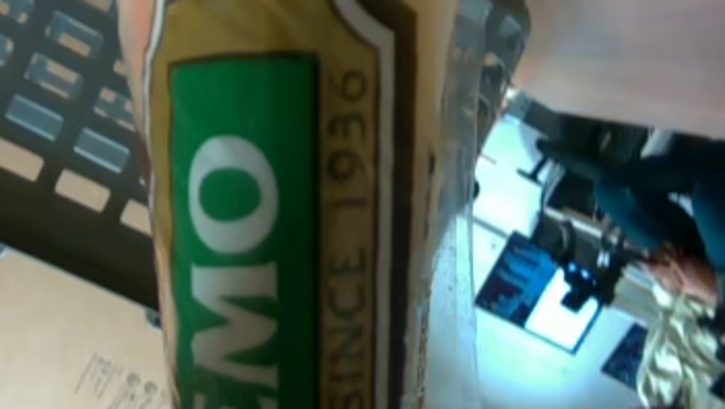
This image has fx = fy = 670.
**how about point <27, 389>, is it farther than 2 m from the camera
a: No
b: Yes**
a

**For the log: distance between point <494, 75> and point <284, 362>?
a: 2.270 m
b: 1.219 m
c: 0.654 m
d: 0.351 m**
d

**Depth reading at point <9, 213>?
a: 0.312 m
b: 0.584 m**
a

**Distance from camera to point <120, 284> minus distance to point <284, 362>: what is it?
a: 0.492 m
b: 1.629 m
c: 0.895 m
d: 0.270 m**
d

**What's the depth to point <695, 302>?
a: 2.083 m
b: 1.051 m**
a

**Next: point <719, 343> or point <494, 75>, which is closer to the camera?
a: point <719, 343>
b: point <494, 75>**
b

**Measure how far point <27, 389> and point <9, 213> are from each other.
a: 0.366 m
b: 0.607 m**
b

